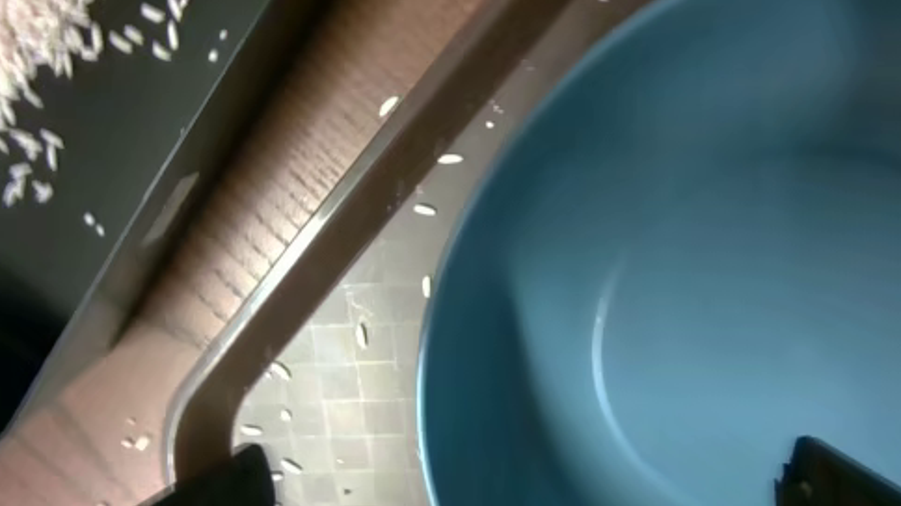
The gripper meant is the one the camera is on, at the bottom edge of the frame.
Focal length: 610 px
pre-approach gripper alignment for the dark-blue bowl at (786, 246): 2.9 inches to the right and 0.3 inches up
